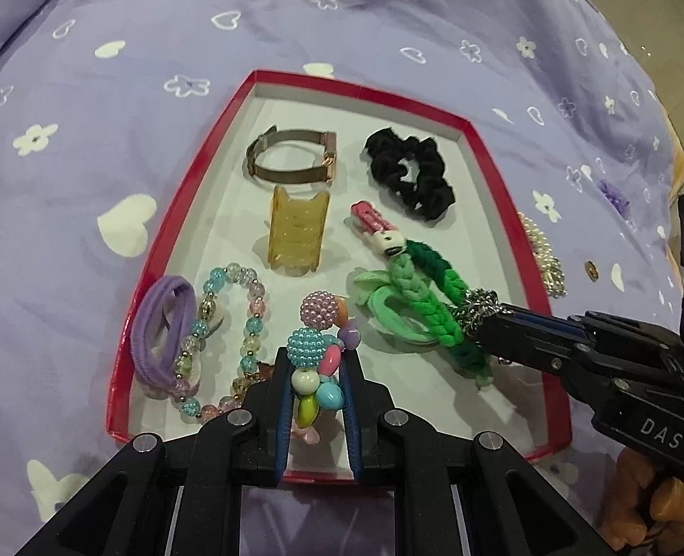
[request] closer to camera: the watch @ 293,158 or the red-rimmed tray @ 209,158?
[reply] The red-rimmed tray.
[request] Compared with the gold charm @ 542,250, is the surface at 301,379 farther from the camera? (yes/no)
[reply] No.
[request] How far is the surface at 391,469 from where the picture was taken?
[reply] About 65 mm.
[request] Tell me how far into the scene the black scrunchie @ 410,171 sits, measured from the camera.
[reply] About 223 mm.
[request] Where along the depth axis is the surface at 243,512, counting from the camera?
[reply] About 90 mm.
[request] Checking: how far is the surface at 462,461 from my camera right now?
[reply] About 66 mm.
